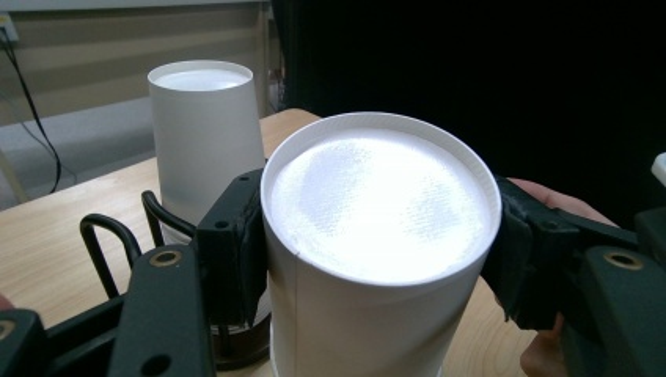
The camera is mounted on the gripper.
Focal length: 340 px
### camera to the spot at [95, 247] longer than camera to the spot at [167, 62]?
no

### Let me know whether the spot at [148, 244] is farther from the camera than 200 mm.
yes

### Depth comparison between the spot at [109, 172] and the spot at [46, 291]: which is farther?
the spot at [109, 172]

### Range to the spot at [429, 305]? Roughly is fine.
about 73 mm

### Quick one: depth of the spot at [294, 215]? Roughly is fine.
about 83 mm

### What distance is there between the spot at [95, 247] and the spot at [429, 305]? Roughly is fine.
about 211 mm

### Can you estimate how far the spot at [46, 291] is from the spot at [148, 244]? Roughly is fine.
about 86 mm

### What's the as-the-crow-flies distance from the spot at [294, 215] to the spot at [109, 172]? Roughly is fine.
about 1795 mm

